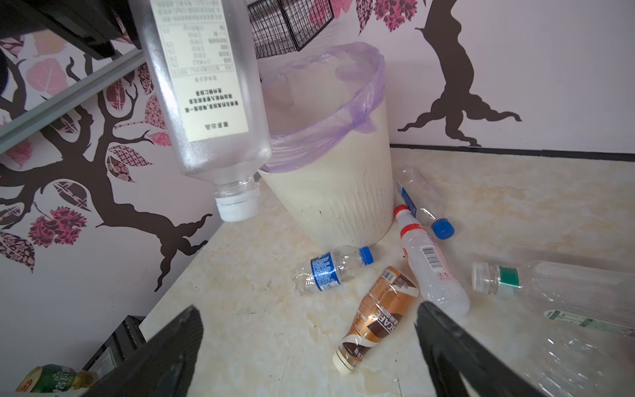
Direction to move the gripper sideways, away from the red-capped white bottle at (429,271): left.
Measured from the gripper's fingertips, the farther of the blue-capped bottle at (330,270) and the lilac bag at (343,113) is the blue-capped bottle.
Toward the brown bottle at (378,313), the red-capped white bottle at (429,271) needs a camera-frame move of 81mm to the left, 54mm down and 9mm back.
